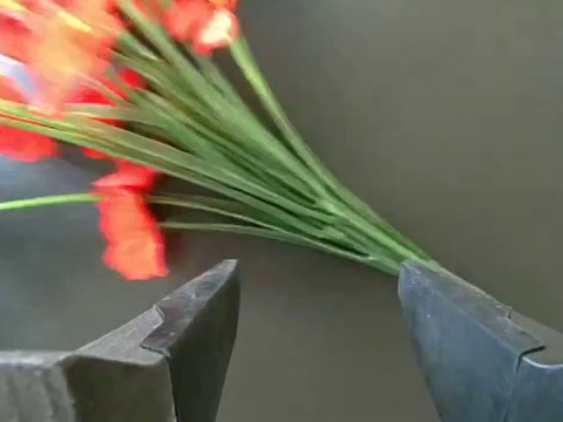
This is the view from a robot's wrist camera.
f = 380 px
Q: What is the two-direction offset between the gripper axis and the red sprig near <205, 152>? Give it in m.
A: 0.040 m to the left, 0.030 m up
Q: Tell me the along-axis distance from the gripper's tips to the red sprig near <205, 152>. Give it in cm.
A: ~3.8 cm
